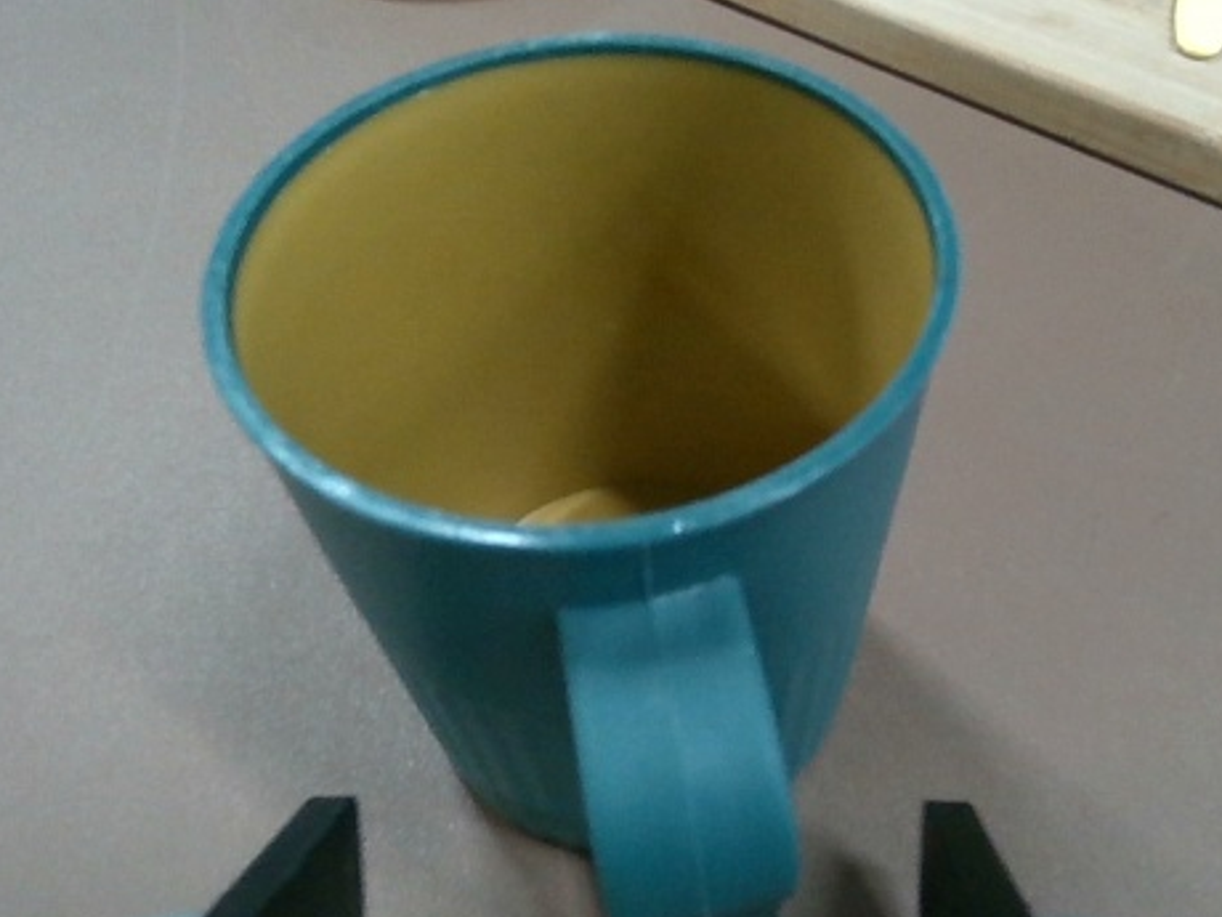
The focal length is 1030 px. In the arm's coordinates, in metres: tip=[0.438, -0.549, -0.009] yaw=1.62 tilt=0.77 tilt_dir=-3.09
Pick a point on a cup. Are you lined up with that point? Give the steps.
Cup: pixel (580, 312)
Spot straight below the gripper: (640, 866)
Gap right in the image ≈ -0.008 m
Gap up in the image ≈ 0.073 m
Image right, in the arm's axes = (cos(yaw), sin(yaw)) = (cos(1.62), sin(1.62)) = (-0.049, 0.999)
Image up, in the arm's axes = (-sin(yaw), cos(yaw)) = (-0.999, -0.049)
Move = gap right × image right + gap up × image up = -0.008 × (-0.049, 0.999) + 0.073 × (-0.999, -0.049) = (-0.073, -0.012) m
New position = tip + move = (0.438, -0.549) + (-0.073, -0.012) = (0.365, -0.561) m
Length of the move = √((-0.073)² + (-0.012)²) = 0.074 m
Lined up (within 0.02 m)? 0.074 ≥ 0.02, so no
